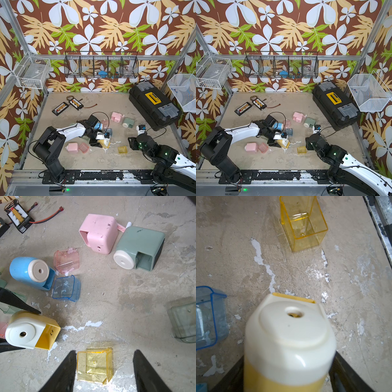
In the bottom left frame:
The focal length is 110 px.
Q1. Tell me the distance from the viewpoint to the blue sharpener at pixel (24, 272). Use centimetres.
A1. That's 24.6 cm.

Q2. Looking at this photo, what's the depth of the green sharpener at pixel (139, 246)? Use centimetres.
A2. 19.7 cm.

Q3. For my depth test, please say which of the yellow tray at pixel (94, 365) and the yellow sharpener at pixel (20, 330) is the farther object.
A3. The yellow tray is further away.

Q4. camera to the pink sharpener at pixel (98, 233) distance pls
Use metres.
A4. About 0.241 m from the camera.

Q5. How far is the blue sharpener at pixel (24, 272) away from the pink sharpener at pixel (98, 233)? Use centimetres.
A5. Best guess: 18.0 cm.

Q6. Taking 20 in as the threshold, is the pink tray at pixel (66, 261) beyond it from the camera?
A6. no

